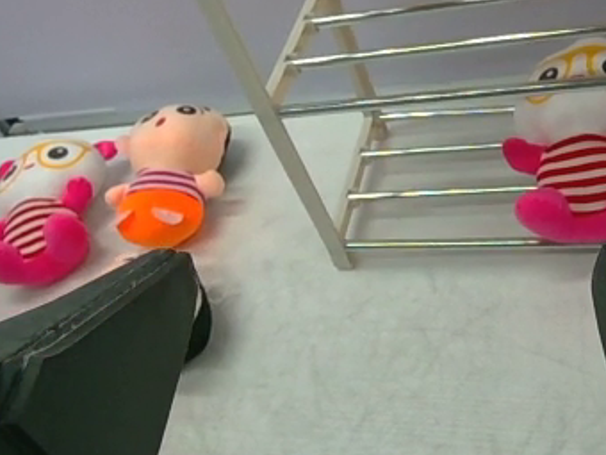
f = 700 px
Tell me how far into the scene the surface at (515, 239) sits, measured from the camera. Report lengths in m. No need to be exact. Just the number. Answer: 0.59
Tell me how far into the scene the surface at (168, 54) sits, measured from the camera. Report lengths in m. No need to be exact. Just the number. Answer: 0.88
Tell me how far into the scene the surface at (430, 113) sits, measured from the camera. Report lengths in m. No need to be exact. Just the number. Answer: 0.73
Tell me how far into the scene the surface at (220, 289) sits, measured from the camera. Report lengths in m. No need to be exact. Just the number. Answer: 0.70
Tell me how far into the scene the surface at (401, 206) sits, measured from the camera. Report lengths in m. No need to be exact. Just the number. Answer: 0.68
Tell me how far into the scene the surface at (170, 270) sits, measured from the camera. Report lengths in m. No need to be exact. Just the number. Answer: 0.14
